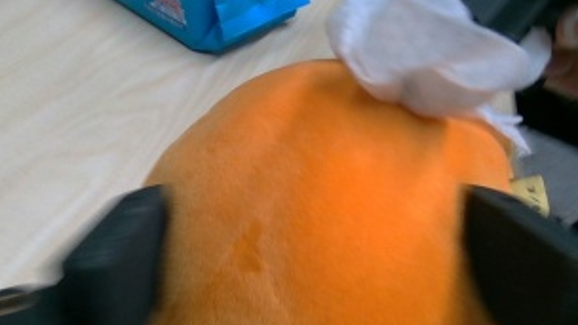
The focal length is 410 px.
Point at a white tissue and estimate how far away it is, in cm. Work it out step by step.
Position in the image: (432, 63)
Edges: (336, 12), (526, 85)
Size in pixels = √((526 - 336)² + (85 - 12)²) = 204 px
True size ≈ 4.3 cm
Distance = focal length · true size / size in pixels = 410 · 4.3 / 204 = 8.6 cm
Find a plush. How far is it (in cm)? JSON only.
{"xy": [320, 314], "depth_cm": 7.2}
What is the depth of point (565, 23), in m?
0.13
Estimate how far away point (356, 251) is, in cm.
8.2
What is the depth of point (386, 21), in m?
0.09
